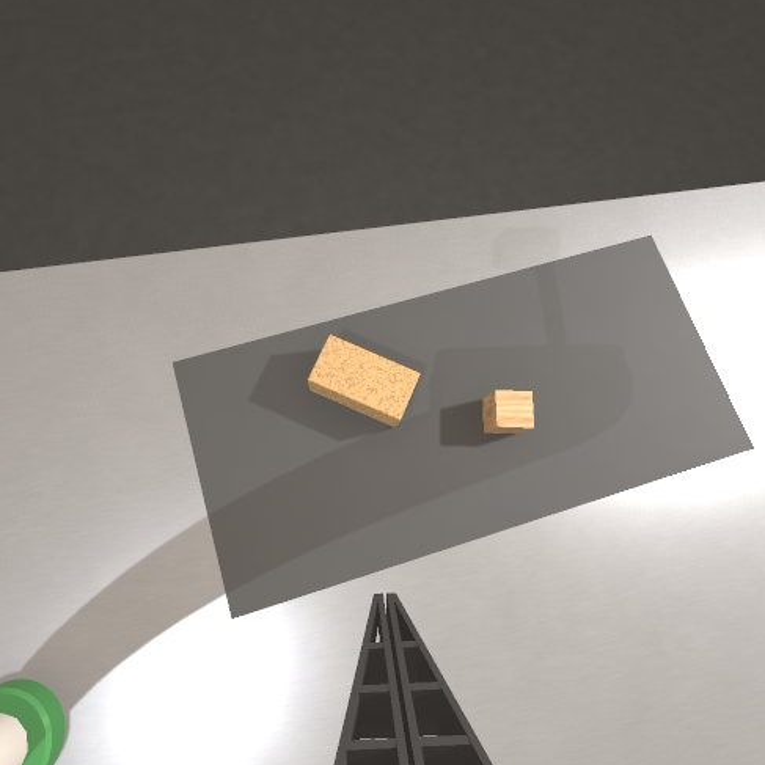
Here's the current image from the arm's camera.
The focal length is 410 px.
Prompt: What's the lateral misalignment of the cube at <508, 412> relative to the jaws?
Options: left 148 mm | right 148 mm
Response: right 148 mm

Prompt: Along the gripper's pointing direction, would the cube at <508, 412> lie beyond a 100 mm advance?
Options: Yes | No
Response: Yes

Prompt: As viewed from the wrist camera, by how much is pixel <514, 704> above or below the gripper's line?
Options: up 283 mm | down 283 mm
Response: down 283 mm

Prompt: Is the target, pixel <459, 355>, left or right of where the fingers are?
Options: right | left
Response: right

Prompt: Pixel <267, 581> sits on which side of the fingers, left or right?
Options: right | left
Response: left

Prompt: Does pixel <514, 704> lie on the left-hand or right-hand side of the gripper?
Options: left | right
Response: right

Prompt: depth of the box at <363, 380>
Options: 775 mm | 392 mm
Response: 392 mm

